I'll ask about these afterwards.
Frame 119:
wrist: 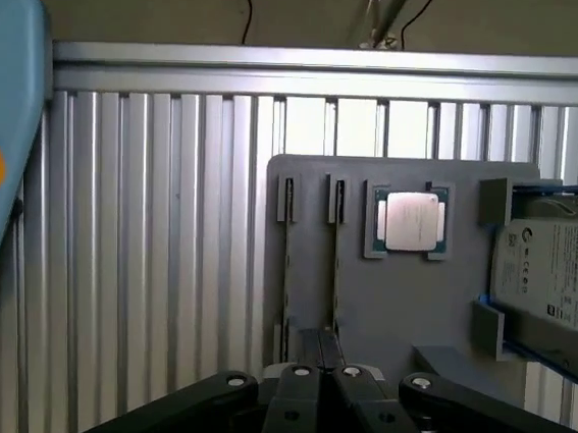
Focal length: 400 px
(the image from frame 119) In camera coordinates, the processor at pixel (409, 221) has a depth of 29.2 cm.
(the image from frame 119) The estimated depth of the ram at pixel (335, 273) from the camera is 30.0 cm.
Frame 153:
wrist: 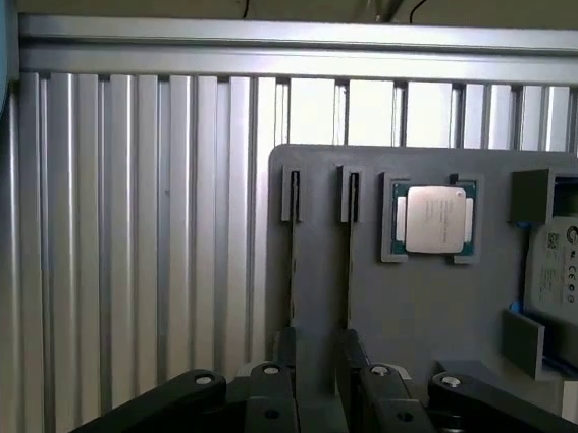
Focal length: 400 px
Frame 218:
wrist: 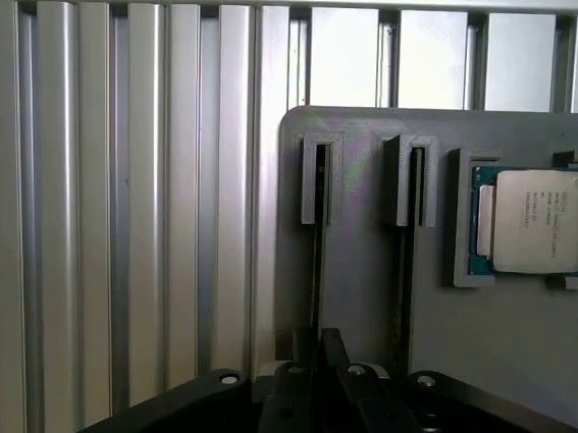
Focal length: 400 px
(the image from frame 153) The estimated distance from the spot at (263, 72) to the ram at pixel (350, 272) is 14.4 cm.
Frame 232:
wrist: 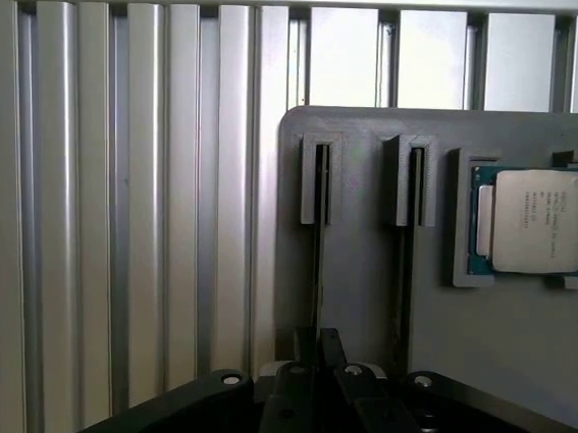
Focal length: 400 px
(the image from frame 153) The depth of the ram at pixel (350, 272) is 26.3 cm.
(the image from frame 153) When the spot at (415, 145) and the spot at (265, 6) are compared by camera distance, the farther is the spot at (265, 6).
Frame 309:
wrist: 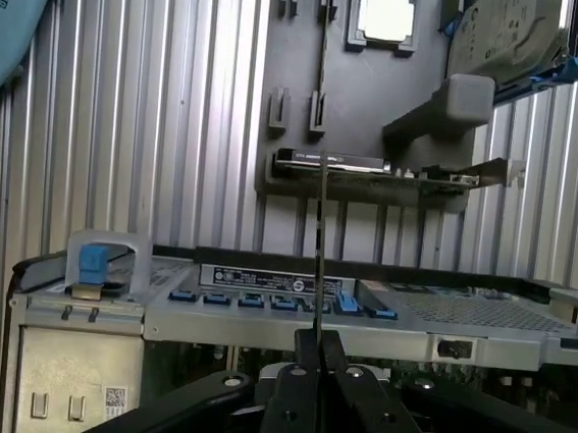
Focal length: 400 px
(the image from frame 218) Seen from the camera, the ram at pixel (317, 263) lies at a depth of 16.8 cm.
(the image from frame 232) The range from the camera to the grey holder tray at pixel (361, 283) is 17.6 cm.
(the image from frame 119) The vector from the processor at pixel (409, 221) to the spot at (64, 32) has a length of 123.9 cm.
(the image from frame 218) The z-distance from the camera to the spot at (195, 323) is 18.2 cm.
